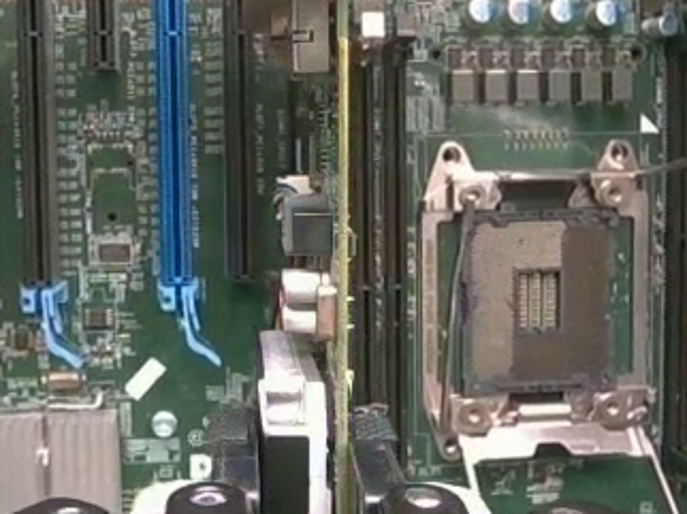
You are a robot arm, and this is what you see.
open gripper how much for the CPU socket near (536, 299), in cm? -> 8
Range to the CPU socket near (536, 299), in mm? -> 271
